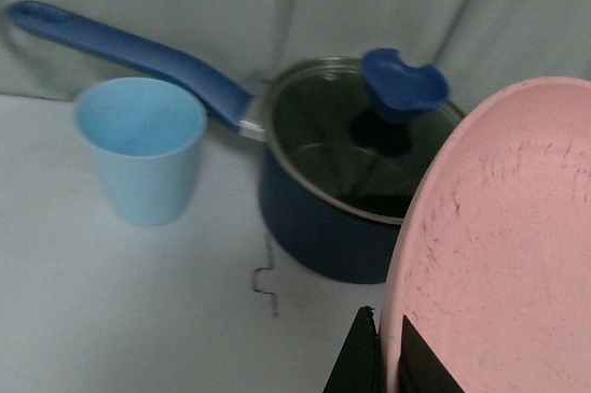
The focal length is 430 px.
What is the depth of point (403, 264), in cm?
8.9
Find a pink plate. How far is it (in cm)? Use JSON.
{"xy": [534, 269], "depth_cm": 14.8}
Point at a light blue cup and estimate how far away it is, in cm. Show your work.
Position in the image: (141, 126)
Opposite edges: (123, 78), (183, 212)
Apparent span = √((183 − 123)² + (212 − 78)²) = 147 px
True span ≈ 10.1 cm
Distance from the camera = focal length × true span ÷ apparent span = 430 × 10.1 ÷ 147 = 29.5 cm
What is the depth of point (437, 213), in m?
0.133
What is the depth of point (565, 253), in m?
0.160
